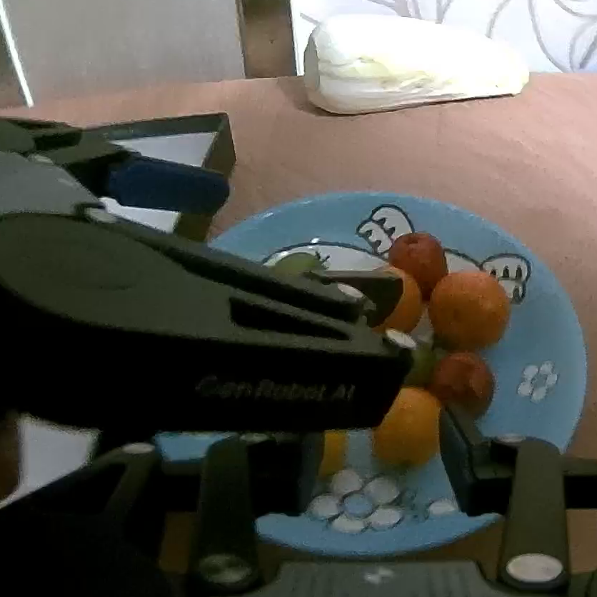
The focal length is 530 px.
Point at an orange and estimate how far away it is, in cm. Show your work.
Position in the image: (469, 309)
Endpoints: (428, 310), (510, 310)
Apparent span = 510 − 428 = 82 px
Physical span ≈ 3.9 cm
Distance = focal length × physical span / apparent span = 530 × 3.9 / 82 = 25.2 cm
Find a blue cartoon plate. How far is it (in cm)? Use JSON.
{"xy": [370, 509], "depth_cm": 20.4}
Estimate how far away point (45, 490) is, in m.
0.068
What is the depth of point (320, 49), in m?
0.390
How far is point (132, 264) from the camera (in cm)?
8.4
